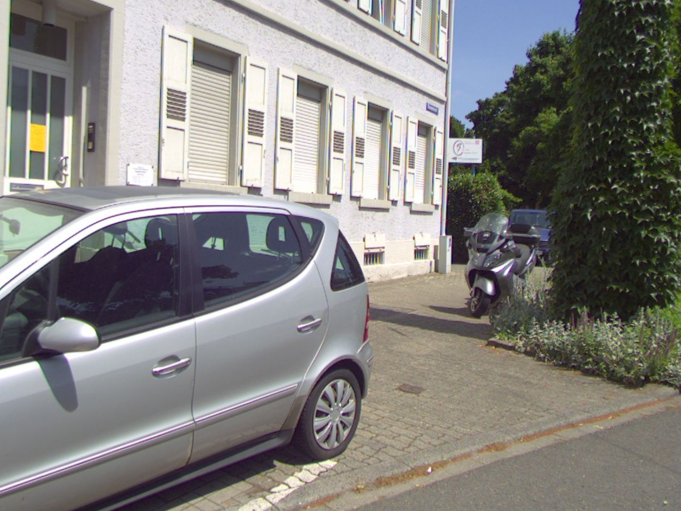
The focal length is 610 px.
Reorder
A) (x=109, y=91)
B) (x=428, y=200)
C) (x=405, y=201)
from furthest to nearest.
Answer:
(x=428, y=200) → (x=405, y=201) → (x=109, y=91)

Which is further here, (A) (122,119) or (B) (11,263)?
(A) (122,119)

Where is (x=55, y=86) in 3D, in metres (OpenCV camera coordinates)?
(-3.50, -2.00, 6.92)

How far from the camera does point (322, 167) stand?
36.1 feet

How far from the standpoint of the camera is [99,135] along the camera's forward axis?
6730mm

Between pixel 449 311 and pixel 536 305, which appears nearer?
pixel 536 305

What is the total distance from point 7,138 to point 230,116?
135 inches

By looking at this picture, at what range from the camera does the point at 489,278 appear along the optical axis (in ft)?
30.3

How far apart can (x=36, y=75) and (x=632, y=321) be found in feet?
23.3

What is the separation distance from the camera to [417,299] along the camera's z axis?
10.7 meters

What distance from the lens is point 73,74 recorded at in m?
6.87

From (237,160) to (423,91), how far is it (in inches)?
281

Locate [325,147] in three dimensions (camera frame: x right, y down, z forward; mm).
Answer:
(-280, -1876, 10983)

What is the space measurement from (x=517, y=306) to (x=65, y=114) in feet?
20.4

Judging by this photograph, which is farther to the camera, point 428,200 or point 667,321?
point 428,200

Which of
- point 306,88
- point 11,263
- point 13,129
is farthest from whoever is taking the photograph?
point 306,88

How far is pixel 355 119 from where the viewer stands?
11748 mm

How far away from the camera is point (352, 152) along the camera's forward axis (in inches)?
463

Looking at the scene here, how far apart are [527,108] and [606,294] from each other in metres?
44.2

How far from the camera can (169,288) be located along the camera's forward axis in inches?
175

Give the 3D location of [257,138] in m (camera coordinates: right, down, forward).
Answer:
(-1.26, -1.70, 9.03)

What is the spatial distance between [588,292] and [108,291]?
217 inches

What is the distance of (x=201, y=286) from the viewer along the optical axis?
4.36 metres
